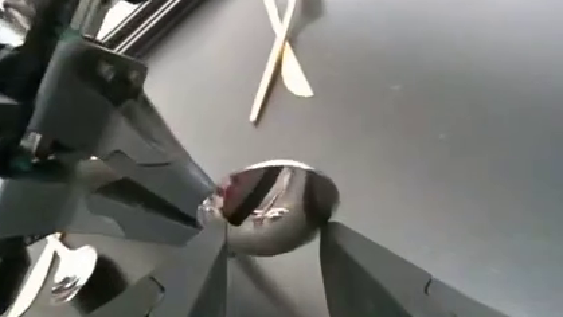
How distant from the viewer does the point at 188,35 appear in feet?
1.468

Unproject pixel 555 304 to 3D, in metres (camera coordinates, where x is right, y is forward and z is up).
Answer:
(0.109, 0.185, -0.058)

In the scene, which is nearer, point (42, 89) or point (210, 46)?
point (42, 89)

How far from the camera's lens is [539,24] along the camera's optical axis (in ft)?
0.925

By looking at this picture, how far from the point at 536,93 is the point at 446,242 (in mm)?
102

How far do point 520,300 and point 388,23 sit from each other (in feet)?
0.714

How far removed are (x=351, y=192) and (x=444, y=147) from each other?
0.056m

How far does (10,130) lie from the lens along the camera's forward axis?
129 millimetres

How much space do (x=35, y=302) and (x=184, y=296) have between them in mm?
288

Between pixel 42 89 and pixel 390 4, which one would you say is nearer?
pixel 42 89

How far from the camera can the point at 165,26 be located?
0.471 meters

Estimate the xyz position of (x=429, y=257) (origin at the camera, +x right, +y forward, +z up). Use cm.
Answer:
(6.9, 21.5, -4.7)

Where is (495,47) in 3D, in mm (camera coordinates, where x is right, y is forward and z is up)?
(130, 284, 68)

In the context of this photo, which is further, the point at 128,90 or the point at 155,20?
the point at 155,20

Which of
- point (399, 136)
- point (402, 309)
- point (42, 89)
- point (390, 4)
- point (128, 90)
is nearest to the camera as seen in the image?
point (402, 309)

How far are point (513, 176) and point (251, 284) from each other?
195 millimetres

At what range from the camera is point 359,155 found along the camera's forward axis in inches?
10.58

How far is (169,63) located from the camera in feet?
1.405

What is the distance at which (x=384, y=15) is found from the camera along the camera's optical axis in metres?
0.345

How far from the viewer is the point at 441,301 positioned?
0.230 feet

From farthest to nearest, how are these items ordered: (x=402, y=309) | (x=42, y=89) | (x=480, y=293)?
(x=480, y=293)
(x=42, y=89)
(x=402, y=309)

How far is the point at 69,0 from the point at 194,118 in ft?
0.738

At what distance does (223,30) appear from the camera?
0.423m
